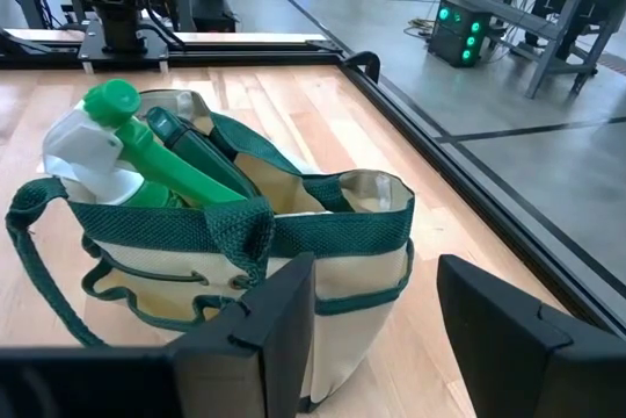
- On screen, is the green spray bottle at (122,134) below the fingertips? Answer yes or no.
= No.
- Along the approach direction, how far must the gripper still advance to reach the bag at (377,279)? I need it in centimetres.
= 6.9
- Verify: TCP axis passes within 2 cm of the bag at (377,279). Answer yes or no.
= No.
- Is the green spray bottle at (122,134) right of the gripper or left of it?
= left
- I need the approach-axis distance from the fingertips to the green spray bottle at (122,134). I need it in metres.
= 0.053
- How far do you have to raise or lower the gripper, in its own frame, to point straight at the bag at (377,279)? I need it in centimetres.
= down: 4.3
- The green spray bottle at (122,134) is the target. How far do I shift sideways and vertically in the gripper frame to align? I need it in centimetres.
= left: 10.0, up: 3.2
